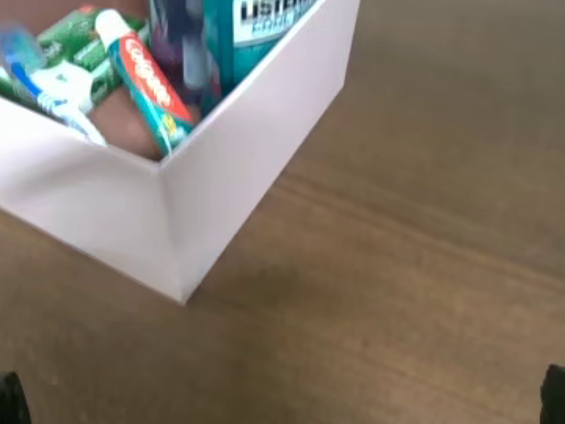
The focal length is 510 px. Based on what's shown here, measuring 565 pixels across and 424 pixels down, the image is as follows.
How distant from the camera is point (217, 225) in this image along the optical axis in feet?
0.751

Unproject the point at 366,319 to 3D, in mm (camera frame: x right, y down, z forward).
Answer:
(39, 50, 236)

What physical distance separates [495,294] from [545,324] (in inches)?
1.00

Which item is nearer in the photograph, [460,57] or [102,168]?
[102,168]

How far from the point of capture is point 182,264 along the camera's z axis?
0.696 ft

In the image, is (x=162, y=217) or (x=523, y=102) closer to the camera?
(x=162, y=217)

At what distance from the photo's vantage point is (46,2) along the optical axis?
32.7 cm

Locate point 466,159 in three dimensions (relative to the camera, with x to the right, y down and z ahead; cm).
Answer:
(11.0, -3.1, 30.7)

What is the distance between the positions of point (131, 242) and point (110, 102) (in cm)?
13.9

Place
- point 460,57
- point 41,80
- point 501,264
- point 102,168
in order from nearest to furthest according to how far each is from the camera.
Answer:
point 102,168 < point 501,264 < point 41,80 < point 460,57

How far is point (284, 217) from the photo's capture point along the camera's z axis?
0.885 feet

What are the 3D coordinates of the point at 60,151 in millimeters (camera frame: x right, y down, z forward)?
(-81, -22, 183)

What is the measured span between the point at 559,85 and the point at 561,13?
105 millimetres

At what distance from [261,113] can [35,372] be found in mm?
145

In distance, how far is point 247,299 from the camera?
0.238m

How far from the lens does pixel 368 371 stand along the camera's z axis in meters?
0.221

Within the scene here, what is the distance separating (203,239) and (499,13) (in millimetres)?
337

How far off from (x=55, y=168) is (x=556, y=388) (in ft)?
0.581

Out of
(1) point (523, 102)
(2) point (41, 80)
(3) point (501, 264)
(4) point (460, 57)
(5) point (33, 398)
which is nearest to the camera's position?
(5) point (33, 398)

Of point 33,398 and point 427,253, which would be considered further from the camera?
point 427,253

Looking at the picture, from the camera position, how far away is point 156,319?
0.229 metres

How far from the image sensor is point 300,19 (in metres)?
0.239

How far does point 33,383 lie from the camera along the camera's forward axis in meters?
0.207
